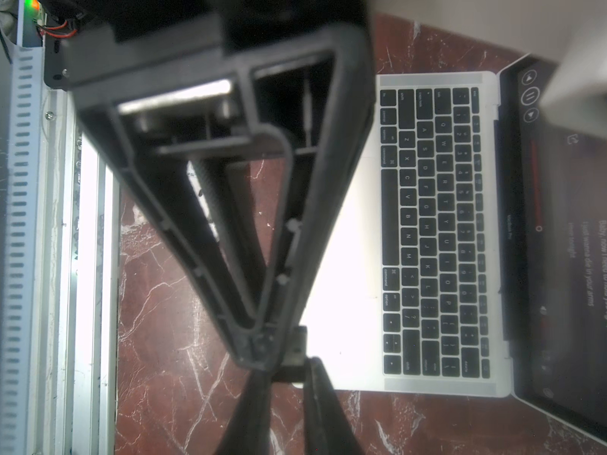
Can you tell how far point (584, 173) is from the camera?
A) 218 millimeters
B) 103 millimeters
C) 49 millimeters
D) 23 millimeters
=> A) 218 millimeters
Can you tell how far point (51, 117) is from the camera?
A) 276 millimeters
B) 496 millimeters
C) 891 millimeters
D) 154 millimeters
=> A) 276 millimeters
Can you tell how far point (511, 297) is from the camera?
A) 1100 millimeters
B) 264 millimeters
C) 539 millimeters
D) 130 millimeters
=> B) 264 millimeters
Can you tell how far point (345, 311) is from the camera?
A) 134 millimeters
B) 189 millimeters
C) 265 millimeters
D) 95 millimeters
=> C) 265 millimeters
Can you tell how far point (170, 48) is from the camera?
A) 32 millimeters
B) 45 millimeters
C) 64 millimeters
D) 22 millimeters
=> B) 45 millimeters
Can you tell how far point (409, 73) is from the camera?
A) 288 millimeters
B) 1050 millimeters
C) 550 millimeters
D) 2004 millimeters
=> A) 288 millimeters
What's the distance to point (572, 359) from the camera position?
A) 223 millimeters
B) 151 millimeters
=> A) 223 millimeters
